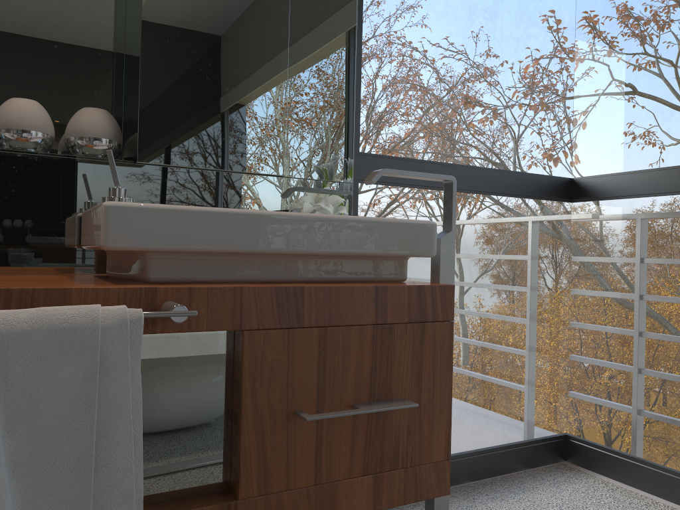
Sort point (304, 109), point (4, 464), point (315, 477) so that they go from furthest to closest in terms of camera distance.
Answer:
point (304, 109)
point (315, 477)
point (4, 464)

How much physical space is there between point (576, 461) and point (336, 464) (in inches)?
54.8

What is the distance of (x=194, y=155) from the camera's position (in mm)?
1503

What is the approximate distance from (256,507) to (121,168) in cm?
85

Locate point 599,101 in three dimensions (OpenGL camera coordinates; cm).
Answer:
(204, 116, -462)

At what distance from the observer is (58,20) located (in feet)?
5.13

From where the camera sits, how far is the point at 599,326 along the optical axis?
6.78 metres

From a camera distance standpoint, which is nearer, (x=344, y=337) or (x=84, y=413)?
(x=84, y=413)

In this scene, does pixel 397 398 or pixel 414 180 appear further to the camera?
pixel 414 180

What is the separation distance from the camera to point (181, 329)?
105cm

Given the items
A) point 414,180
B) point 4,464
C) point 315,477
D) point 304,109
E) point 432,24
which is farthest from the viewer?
point 432,24

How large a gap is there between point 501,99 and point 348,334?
3.81 meters

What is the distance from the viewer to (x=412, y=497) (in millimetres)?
1295

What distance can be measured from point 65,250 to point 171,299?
0.49 meters

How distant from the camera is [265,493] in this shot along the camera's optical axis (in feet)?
3.70

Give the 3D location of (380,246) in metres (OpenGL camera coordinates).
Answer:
(0.09, 0.01, -1.32)

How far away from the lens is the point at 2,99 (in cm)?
150

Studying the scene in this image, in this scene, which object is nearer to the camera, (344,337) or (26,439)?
(26,439)

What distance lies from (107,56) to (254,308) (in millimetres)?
950

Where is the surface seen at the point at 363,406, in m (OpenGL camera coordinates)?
(0.05, -0.32, -1.21)

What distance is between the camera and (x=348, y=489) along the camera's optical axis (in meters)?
1.21

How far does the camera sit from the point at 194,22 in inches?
59.1

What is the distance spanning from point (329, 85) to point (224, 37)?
331 mm
